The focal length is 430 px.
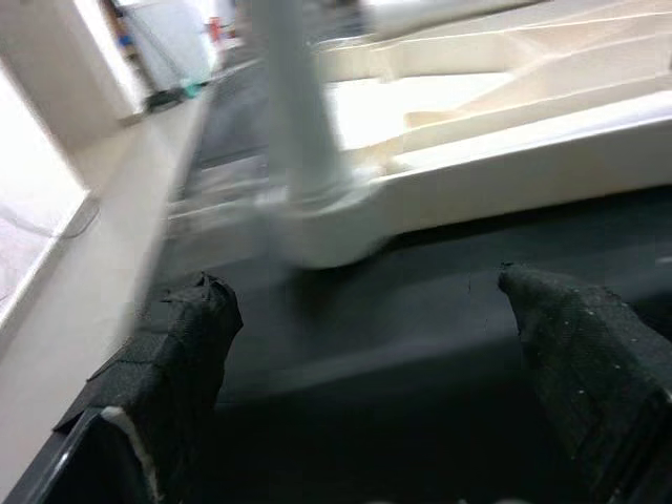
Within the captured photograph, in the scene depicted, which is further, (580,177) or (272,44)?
(580,177)

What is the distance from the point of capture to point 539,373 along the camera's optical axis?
0.088 metres

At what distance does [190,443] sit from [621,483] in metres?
0.071

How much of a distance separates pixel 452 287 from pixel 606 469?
13.7 centimetres

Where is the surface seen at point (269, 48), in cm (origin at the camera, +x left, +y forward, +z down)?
(2.9, 17.3, -8.5)

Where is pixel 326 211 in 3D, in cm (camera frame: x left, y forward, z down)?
(0.7, 20.6, -2.2)

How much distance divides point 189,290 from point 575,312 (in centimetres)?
7.5

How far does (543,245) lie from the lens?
210 mm

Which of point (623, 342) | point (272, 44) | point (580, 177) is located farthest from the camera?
point (580, 177)

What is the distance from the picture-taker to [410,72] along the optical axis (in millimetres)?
447

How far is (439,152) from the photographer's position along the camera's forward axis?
0.242 metres

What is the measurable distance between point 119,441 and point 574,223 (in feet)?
0.728

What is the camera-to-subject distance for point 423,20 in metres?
0.447

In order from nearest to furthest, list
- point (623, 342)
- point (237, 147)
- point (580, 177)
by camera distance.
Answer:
point (623, 342)
point (580, 177)
point (237, 147)

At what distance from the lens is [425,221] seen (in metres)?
0.228

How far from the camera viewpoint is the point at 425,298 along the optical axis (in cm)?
20.0

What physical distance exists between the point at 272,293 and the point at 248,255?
44 mm

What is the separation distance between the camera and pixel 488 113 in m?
0.248

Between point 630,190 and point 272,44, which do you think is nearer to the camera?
point 272,44

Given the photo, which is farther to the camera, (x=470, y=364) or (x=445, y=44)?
(x=445, y=44)

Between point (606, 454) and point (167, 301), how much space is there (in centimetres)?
8.1

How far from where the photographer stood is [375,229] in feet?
0.728

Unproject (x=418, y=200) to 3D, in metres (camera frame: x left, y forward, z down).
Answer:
(-0.040, 0.220, -0.030)
